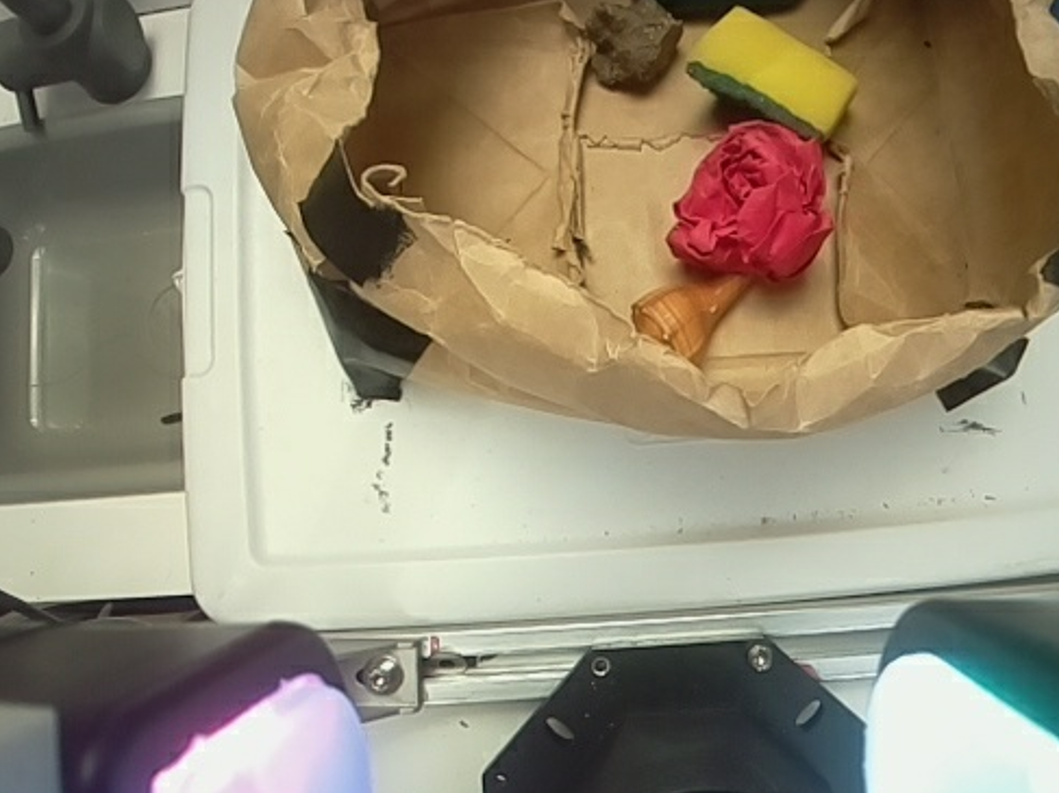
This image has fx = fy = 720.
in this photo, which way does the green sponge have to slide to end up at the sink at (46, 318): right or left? left
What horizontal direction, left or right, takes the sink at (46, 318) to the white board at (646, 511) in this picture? right
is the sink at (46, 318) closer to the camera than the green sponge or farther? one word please farther
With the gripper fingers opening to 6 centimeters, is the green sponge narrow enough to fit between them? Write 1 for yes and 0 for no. 1
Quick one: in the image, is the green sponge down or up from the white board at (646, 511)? up
